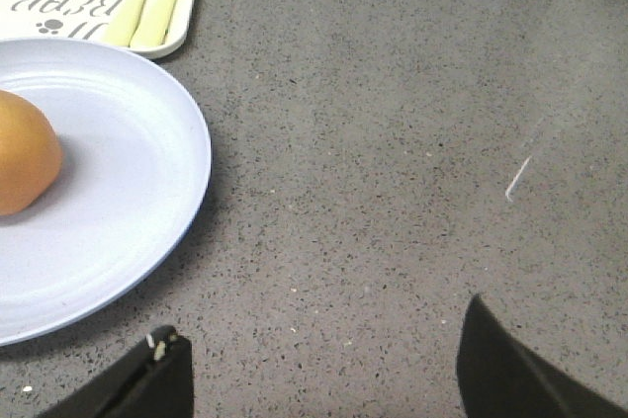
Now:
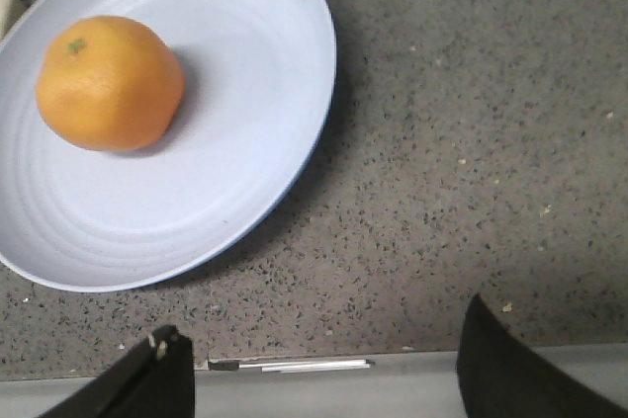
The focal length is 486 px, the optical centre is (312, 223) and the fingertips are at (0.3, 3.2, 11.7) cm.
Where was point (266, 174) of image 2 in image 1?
[118, 267]
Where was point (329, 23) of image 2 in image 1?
[208, 154]
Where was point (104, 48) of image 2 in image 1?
out of view
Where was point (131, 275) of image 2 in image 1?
out of view
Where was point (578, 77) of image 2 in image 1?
[387, 243]
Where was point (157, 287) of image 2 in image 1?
out of view
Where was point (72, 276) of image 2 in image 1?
out of view
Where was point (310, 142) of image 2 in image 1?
[167, 246]
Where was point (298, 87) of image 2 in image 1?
[169, 197]
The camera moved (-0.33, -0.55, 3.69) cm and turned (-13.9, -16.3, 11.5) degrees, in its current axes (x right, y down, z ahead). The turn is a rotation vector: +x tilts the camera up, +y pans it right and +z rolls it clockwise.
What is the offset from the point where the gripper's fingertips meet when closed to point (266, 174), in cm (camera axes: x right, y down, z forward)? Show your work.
Match in image 1: (118, 267)
Lens distortion: small
Without the rotation = (118, 267) rotated by (13.9, 16.3, -11.5) degrees = (265, 172)
Shift in y = 172 - 174 = -2 px, too small to triangulate
Estimated depth ~ 25.2 cm
Right of the camera = (x - centre x) * depth / focal length = (266 - 312) * 25.2 / 486 = -2.4 cm
Down from the camera = (y - centre y) * depth / focal length = (174 - 223) * 25.2 / 486 = -2.5 cm
Offset = (right, down, depth) - fingertips = (-2.4, -2.5, 25.2) - (0.3, 3.2, 11.7) = (-2.7, -5.7, 13.5) cm
Between the fingers? no
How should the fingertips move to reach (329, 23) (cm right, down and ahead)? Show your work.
Match in image 1: (208, 154)
Lens distortion: small
Without the rotation = (208, 154) rotated by (13.9, 16.3, -11.5) degrees = (321, 40)
Shift in y = 40 - 23 = 17 px
Pixels from centre = 40 - 223 = -183 px
Depth = (focal length * move down - pixels from centre * move ahead) / shift = (486 * (-0.55) - (-183) * 3.69) / 17 = (-267.3 - (-675.27)) / 17 = 407.97 / 17 = 24.0 cm
Right of the camera = (x - centre x) * depth / focal length = (329 - 312) * 24.0 / 486 = 0.8 cm
Down from the camera = (y - centre y) * depth / focal length = (23 - 223) * 24.0 / 486 = -9.9 cm
Offset = (right, down, depth) - fingertips = (0.8, -9.9, 24.0) - (0.3, 3.2, 11.7) = (0.5, -13.1, 12.3) cm
Between the fingers? no
